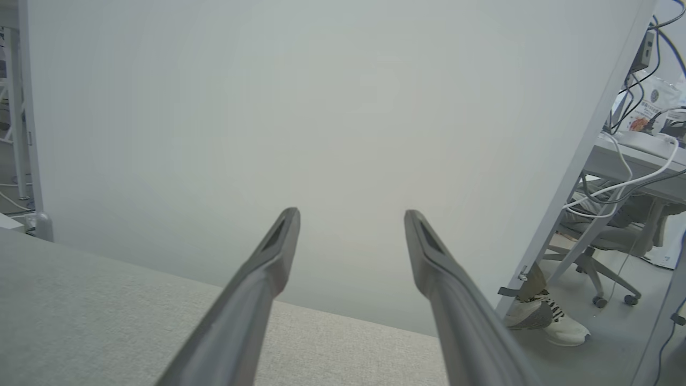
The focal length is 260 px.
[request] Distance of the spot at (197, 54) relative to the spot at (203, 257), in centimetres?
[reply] That's roughly 45.6 centimetres.
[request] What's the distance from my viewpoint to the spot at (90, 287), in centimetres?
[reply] Around 34.5 centimetres.
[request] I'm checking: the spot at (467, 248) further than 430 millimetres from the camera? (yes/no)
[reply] yes
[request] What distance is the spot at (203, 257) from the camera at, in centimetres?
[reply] It's roughly 64.1 centimetres from the lens.
